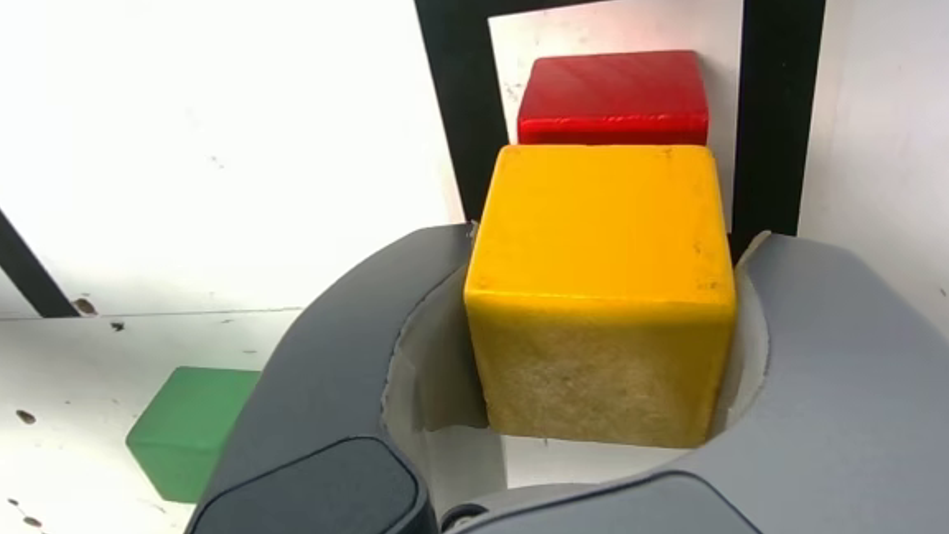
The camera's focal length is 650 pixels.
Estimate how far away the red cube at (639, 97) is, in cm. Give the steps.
Physical size ≈ 4.0 cm
Edge pixels: (523, 97), (705, 97)
Size in pixels = 705 - 523 = 182 px
Distance = focal length * physical size / size in pixels = 650 * 4.0 / 182 = 14.3 cm
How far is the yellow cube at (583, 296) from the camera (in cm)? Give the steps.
Physical size ≈ 3.8 cm
Edge pixels: (463, 296), (735, 296)
Size in pixels = 735 - 463 = 272 px
Distance = focal length * physical size / size in pixels = 650 * 3.8 / 272 = 9.1 cm
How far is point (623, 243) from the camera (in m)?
0.10
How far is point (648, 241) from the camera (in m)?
0.10
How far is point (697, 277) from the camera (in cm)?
9.1
